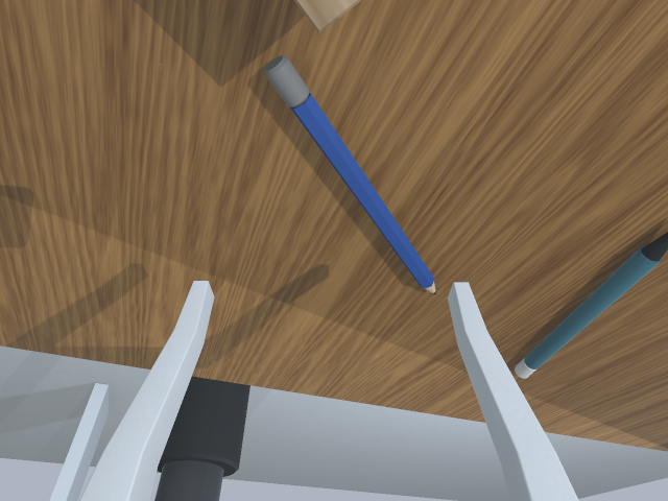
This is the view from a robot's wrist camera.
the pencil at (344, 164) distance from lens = 0.149 metres.
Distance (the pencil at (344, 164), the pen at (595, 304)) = 0.159 metres.
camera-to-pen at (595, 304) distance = 0.216 metres.
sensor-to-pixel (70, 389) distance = 2.433 metres.
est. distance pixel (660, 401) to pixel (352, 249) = 0.313 metres.
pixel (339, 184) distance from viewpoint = 0.166 metres.
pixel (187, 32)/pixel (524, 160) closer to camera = Pixel (187, 32).
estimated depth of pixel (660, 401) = 0.335 metres.
